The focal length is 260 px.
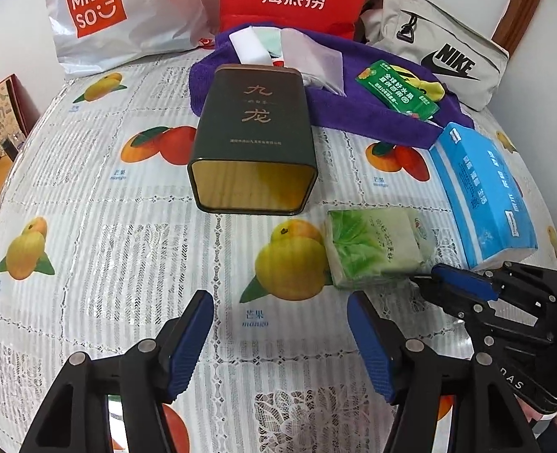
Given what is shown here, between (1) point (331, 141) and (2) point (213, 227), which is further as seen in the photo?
(1) point (331, 141)

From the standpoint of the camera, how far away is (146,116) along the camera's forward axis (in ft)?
0.76

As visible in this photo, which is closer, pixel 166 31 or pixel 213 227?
pixel 213 227

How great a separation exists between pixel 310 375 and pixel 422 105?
12.18 inches

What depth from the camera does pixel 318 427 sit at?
0.13m

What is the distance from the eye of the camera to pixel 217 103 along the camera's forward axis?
161 mm

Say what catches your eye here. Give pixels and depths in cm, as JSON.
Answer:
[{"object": "fruit-print tablecloth", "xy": [119, 240], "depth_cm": 17.0}, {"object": "green tissue pack", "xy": [376, 246], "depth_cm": 17.0}, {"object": "dark tin", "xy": [254, 140], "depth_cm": 14.8}]

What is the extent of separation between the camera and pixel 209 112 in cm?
15.7

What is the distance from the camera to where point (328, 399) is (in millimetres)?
138

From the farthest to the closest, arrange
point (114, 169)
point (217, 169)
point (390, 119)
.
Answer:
1. point (390, 119)
2. point (114, 169)
3. point (217, 169)

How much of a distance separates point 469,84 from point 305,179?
47.8cm

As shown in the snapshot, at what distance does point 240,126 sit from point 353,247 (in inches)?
4.32

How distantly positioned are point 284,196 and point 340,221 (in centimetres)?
4.3

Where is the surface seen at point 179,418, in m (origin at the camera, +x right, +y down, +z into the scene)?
(-0.063, 0.122, 0.120)

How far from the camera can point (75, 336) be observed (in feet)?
0.42

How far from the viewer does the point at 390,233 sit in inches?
6.89

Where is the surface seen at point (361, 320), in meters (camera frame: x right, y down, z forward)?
(0.034, 0.039, 0.097)

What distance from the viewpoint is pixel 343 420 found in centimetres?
13.1
